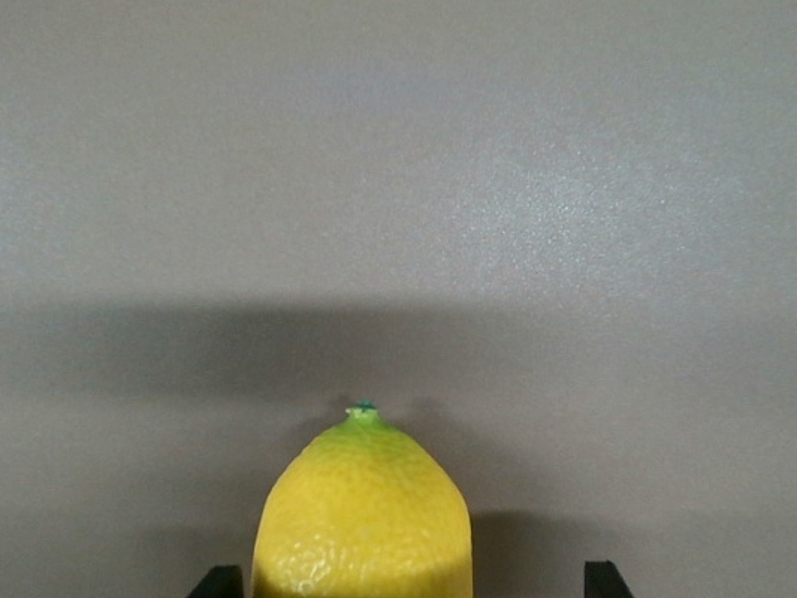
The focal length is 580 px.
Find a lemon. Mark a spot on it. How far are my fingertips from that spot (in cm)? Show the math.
Where the fingertips would meet: at (415, 571), depth ≈ 16.4 cm
Lemon: at (362, 576), depth ≈ 13.2 cm
Ahead = object depth − fingertip depth = 13.2 − 16.4 = -3.2 cm
Right of the fingertips ≈ -1.0 cm
Down from the fingertips ≈ -1.0 cm
Straight-line distance = √(ahead² + right² + down²) = √((-3.2)² + (-1.0)² + (-1.0)²) = 3.5 cm
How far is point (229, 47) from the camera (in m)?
0.167
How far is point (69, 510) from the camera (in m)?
0.185
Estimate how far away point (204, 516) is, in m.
0.186
